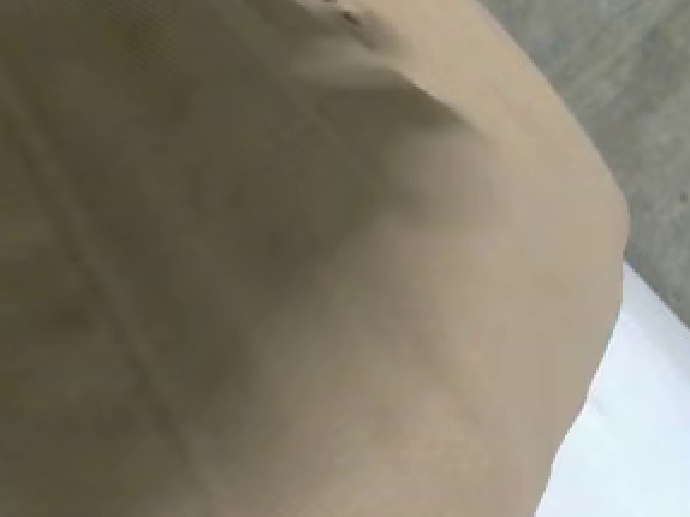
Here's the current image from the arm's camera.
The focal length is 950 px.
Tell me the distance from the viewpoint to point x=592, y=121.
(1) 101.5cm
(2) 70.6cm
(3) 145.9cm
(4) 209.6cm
(2) 70.6cm

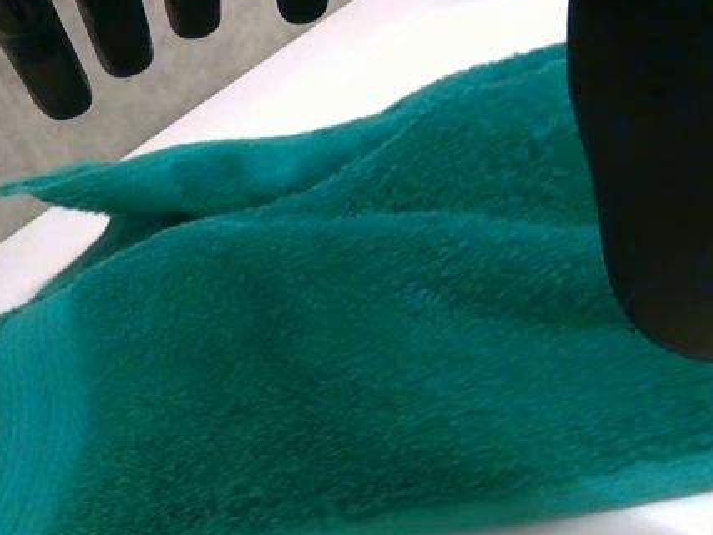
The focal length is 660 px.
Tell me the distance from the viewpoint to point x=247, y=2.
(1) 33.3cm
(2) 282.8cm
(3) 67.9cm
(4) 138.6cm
(3) 67.9cm

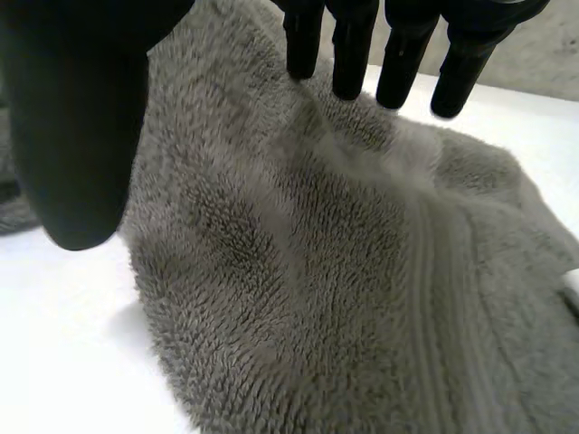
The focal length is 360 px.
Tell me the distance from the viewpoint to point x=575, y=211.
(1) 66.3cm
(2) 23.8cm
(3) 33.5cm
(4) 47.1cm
(2) 23.8cm

